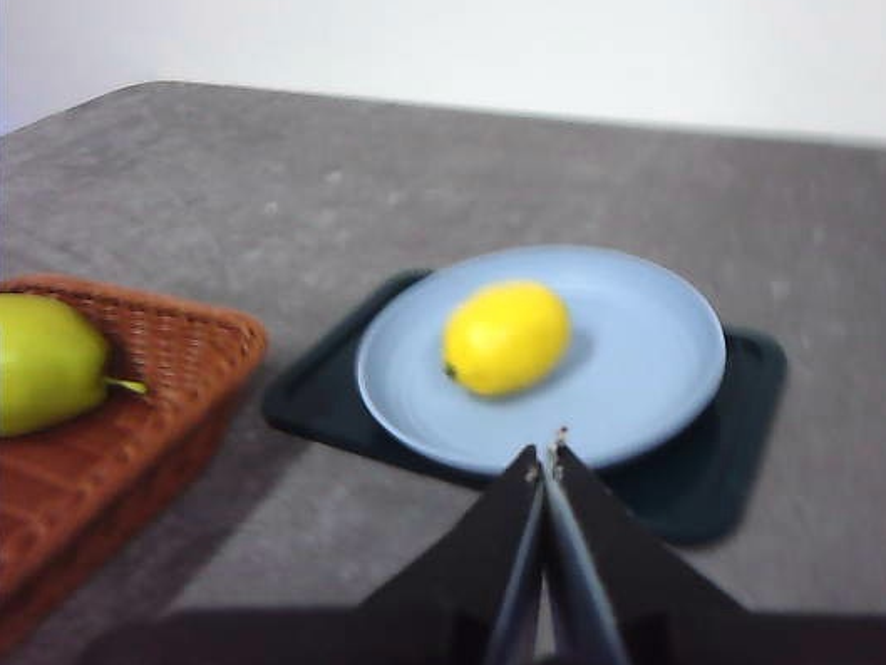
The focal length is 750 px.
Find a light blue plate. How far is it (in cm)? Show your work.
Pixel: (638, 372)
Edges: (355, 368), (723, 349)
Span in pixels = √((723 − 355)² + (368 − 349)²) = 368 px
True span ≈ 19.3 cm
Depth = focal length × true span / span in pixels = 750 × 19.3 / 368 = 39.3 cm
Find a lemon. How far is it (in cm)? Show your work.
Pixel: (508, 334)
Edges: (443, 348), (570, 327)
Span in pixels = √((570 − 443)² + (348 − 327)²) = 129 px
True span ≈ 6.8 cm
Depth = focal length × true span / span in pixels = 750 × 6.8 / 129 = 39.5 cm
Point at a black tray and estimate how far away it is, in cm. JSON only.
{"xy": [687, 488], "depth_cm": 35.1}
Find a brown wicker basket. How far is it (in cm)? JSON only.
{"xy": [81, 484], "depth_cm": 29.5}
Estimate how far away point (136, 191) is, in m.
0.686
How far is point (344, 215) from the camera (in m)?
0.623
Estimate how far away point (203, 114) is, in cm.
85.3
